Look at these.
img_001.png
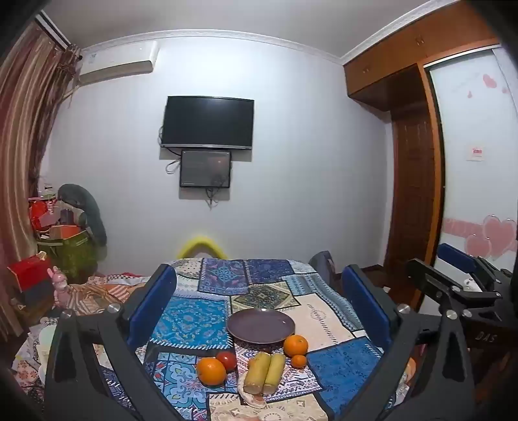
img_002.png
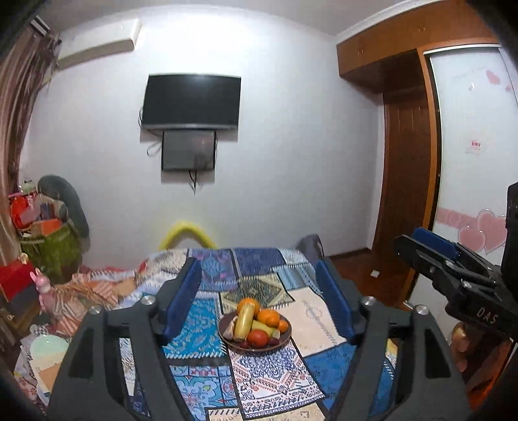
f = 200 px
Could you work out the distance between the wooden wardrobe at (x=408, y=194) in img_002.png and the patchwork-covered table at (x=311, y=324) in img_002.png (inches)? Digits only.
75.1
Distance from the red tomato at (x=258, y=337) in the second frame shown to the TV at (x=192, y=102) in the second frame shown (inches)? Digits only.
56.6
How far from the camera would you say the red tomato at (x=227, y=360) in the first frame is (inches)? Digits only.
13.3
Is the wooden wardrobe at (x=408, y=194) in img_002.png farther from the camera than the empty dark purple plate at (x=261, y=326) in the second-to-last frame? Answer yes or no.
yes
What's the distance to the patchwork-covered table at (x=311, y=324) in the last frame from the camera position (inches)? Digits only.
19.4
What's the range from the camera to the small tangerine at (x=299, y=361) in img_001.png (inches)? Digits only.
13.7
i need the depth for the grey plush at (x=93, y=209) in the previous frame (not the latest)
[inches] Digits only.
46.7
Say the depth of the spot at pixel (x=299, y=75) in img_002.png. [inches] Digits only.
59.4
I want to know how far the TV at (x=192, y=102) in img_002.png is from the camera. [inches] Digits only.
48.4
